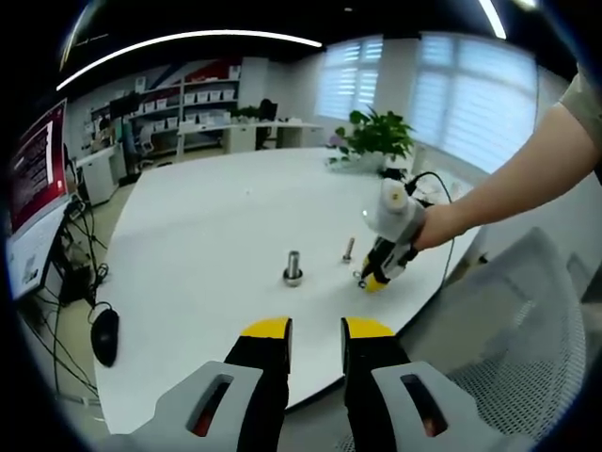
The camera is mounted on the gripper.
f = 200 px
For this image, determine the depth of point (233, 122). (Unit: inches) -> 116.9in
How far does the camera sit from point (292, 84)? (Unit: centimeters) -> 433.2cm
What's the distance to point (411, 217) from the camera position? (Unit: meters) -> 0.238m
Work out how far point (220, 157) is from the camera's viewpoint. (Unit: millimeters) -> 997mm
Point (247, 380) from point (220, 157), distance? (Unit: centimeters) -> 117.1cm
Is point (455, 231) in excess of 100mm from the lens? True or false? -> true
